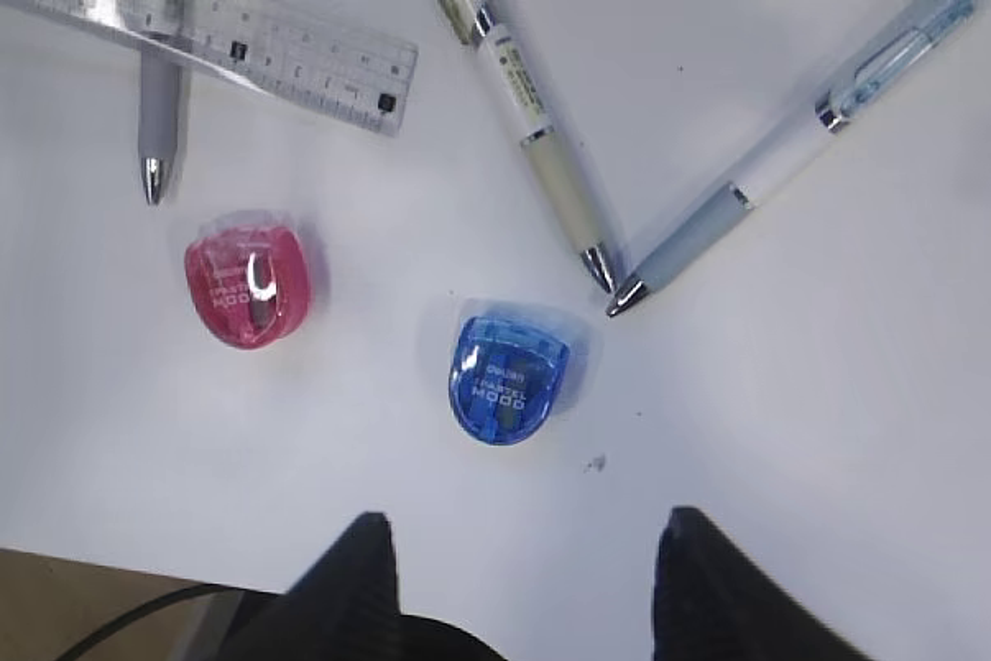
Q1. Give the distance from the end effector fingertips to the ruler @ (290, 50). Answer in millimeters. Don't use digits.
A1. two hundred seven millimetres

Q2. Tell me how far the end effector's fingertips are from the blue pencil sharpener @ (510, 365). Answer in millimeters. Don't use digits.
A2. one hundred forty-four millimetres

